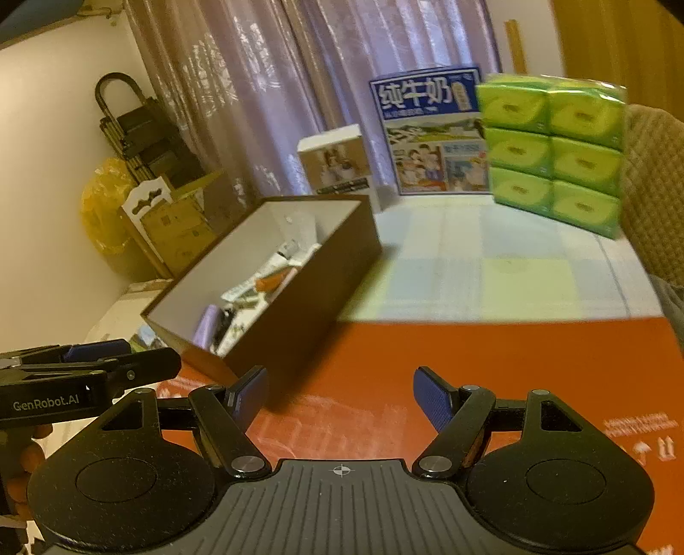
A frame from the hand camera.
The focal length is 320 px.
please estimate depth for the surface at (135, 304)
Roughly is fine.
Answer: Maybe 1.35 metres.
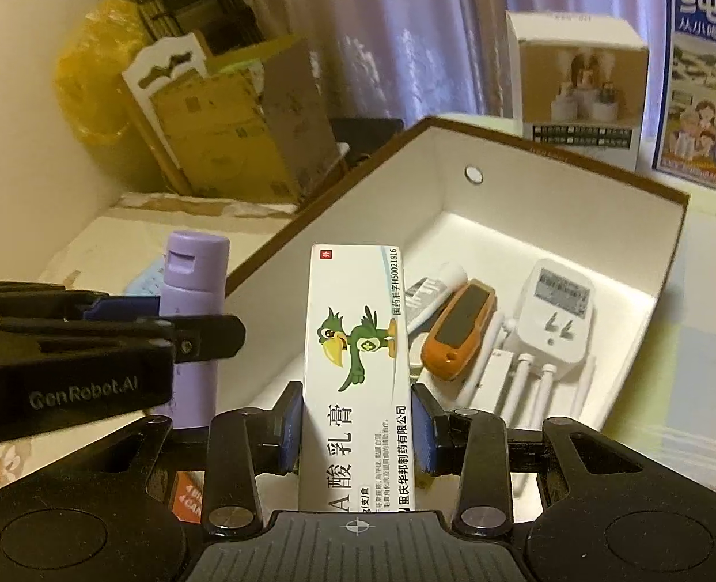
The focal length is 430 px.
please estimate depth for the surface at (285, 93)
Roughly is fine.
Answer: Maybe 1.00 metres.
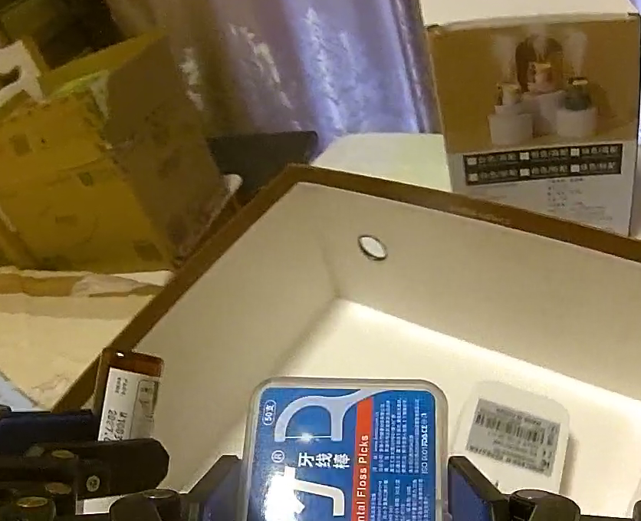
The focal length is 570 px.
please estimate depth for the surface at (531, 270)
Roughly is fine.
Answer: Maybe 0.28 metres.
